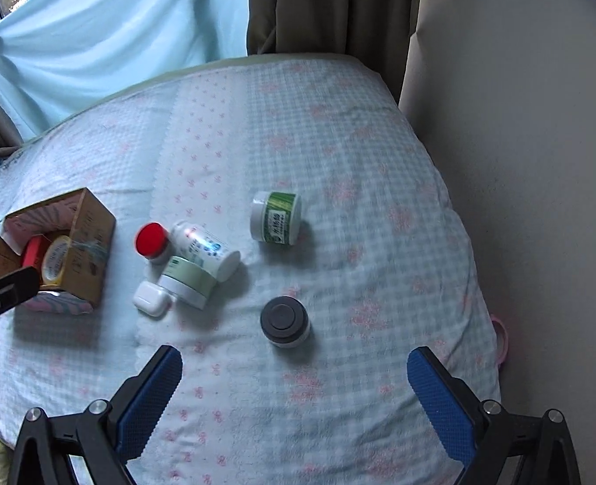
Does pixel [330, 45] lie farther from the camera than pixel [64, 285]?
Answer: yes
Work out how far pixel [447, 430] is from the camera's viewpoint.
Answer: 6.6 centimeters
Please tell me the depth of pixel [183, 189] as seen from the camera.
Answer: 42.3 centimeters
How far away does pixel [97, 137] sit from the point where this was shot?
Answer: 52.0 centimeters
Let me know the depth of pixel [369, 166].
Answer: 42.9 centimeters
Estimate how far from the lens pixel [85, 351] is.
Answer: 29.6 centimeters
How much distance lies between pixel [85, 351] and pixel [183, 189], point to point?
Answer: 31.6 centimeters
